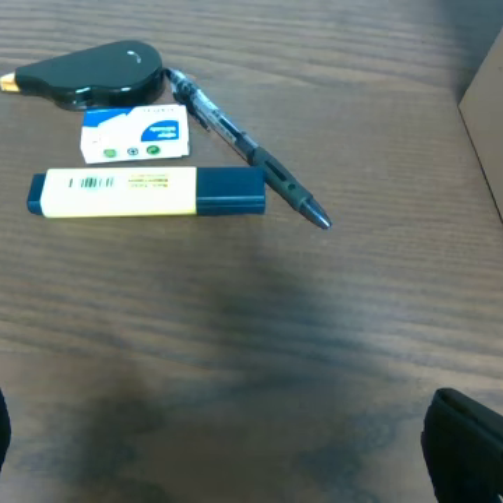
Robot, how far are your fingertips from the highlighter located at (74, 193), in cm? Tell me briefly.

It measures 15.3 cm.

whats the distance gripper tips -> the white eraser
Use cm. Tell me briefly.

Close to 17.5 cm.

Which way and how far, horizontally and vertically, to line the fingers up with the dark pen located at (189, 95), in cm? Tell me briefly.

Jog 1.4 cm to the left and 3.8 cm up.

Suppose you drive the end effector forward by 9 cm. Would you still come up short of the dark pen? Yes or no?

Yes.

